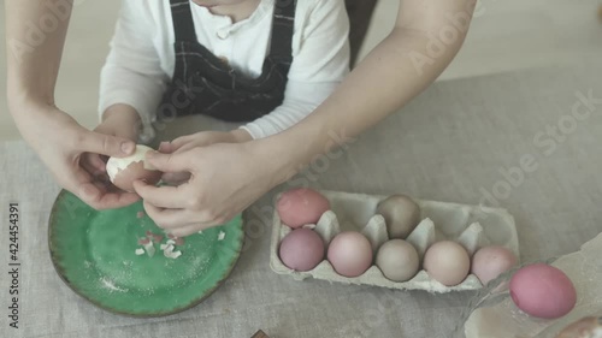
What is the true 3D distance from the point at (355,4) to the cardboard egg carton near (422,238)?
1) 35.8 cm
2) 163.3 cm
3) 16.7 cm
4) 76.4 cm
1) 35.8 cm
What distance is there between the green ceramic plate near (130,273) and the dark pink egg near (301,207)?
1) 49.7 cm
2) 30.2 cm
3) 18.4 cm
4) 11.2 cm
3) 18.4 cm
What's the distance to the green ceramic plate near (130,273) from the camera position?
1) 33.6 cm
2) 98.7 cm
3) 57.6 cm
2) 98.7 cm
How long would a straight line from the cracked eggshell near (133,170) to the point at (59,1) be?
1) 19.3 cm
2) 40.1 cm
1) 19.3 cm
What is the distance between the camera and the cardboard egg carton near (422,238)?
1) 99.9 cm
2) 172.0 cm
1) 99.9 cm
